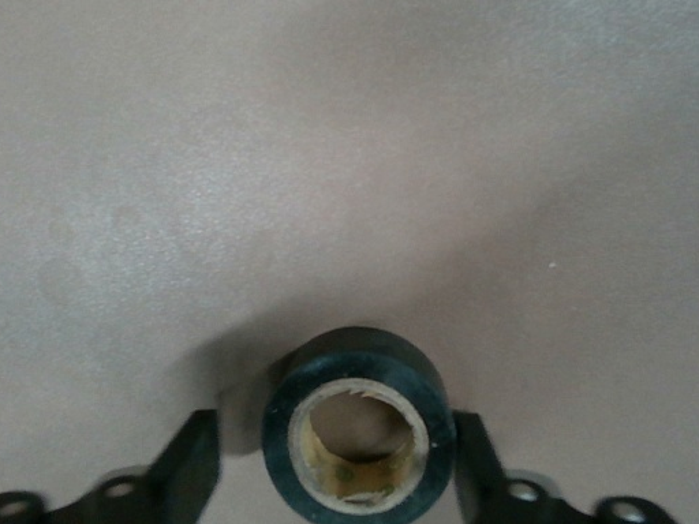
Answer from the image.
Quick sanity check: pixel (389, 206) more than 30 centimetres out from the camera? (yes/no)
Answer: no
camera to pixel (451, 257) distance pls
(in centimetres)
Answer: approximately 14.0 centimetres
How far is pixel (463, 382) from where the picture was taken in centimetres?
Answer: approximately 14.8 centimetres
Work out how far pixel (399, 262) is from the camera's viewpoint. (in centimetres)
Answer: approximately 14.1 centimetres
